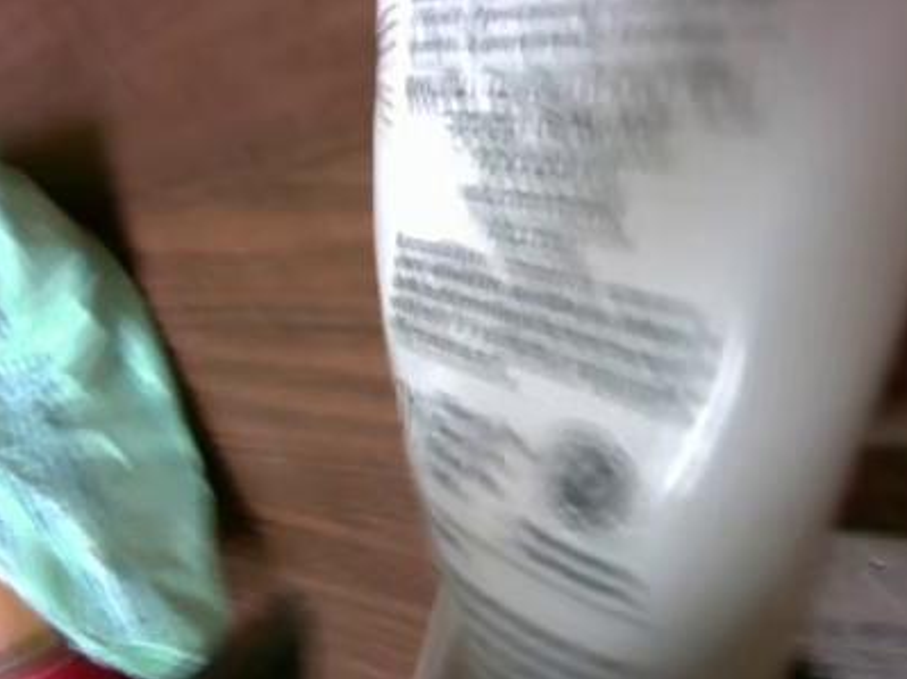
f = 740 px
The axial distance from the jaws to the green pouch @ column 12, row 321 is 6 cm.
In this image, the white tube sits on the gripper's right.
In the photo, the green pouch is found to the left of the gripper.
